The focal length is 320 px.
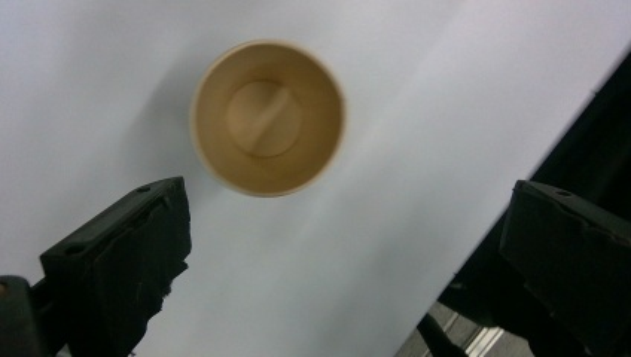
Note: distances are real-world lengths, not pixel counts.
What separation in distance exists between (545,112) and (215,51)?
0.893 ft

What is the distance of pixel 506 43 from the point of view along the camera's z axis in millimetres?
255

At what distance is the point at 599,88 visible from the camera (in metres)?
0.28

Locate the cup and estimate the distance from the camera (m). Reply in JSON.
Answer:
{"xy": [268, 116], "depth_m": 0.227}

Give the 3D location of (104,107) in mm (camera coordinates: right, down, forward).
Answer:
(-136, -46, 207)

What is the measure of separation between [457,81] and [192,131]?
8.13 inches

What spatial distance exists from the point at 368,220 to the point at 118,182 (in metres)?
0.18

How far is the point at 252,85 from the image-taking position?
0.720ft

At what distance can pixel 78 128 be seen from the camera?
20.7 cm

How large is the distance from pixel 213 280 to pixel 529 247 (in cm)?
21.9

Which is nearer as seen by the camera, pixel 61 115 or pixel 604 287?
pixel 604 287

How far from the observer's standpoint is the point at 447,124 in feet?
0.85

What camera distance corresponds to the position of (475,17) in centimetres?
24.6

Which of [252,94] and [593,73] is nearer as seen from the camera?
[252,94]

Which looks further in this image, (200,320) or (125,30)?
(200,320)

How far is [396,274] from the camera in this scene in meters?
0.28

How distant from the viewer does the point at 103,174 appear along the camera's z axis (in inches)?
8.46

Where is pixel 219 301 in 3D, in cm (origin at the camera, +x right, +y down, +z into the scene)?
(-7.4, 9.5, 24.9)
